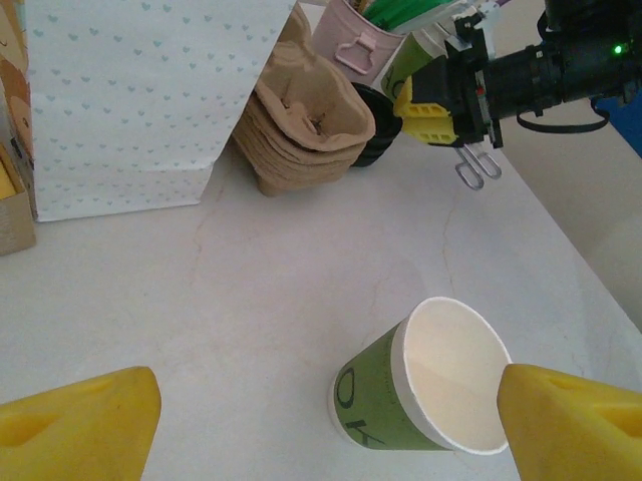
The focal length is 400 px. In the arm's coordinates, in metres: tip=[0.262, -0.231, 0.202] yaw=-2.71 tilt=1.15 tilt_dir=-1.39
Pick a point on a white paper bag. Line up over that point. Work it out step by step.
White paper bag: pixel (143, 84)
Where the gripper would land: (175, 470)
Offset right in the image ~ -0.073 m
Offset up in the image ~ 0.156 m
Image right, in the arm's axes = (cos(yaw), sin(yaw)) = (cos(-2.71), sin(-2.71)) = (-0.908, -0.418)
Image up, in the arm's axes = (-sin(yaw), cos(yaw)) = (0.418, -0.908)
Move = offset right * image right + offset up * image up = -0.073 * (-0.908, -0.418) + 0.156 * (0.418, -0.908) = (0.131, -0.111) m
New position = tip + move = (0.262, -0.231) + (0.131, -0.111) = (0.393, -0.342) m
Distance to move = sqrt(0.131**2 + (-0.111)**2) = 0.172 m
Already lined up (within 0.02 m)? 0.172 >= 0.02, so no
